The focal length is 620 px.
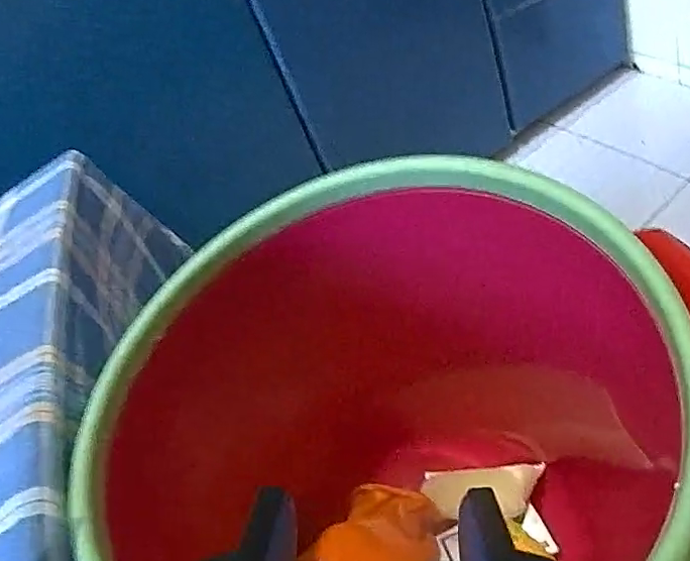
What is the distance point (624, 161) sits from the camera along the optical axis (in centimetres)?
103.8

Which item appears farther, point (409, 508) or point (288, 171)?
point (288, 171)

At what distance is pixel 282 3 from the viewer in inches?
30.16

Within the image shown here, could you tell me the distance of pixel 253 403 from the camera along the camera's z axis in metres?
0.330

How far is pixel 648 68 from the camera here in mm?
1204

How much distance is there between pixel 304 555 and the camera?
1.241ft

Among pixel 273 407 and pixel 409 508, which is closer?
pixel 273 407

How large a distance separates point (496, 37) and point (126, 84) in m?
0.623

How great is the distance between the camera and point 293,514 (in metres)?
0.110

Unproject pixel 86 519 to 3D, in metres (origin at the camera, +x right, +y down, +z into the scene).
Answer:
(-0.095, 0.084, 0.199)

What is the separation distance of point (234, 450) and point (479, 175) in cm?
19.1

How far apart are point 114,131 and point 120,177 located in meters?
0.061

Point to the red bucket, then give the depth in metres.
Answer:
[385,323], 0.345 metres

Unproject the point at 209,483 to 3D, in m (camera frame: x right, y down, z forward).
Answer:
(-0.071, 0.103, 0.301)

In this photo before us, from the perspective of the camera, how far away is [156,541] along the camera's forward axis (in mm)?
240

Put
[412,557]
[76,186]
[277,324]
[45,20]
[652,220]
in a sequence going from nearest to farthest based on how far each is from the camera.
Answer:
[277,324] → [412,557] → [76,186] → [45,20] → [652,220]

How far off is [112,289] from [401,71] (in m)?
0.679

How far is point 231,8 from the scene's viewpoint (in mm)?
731
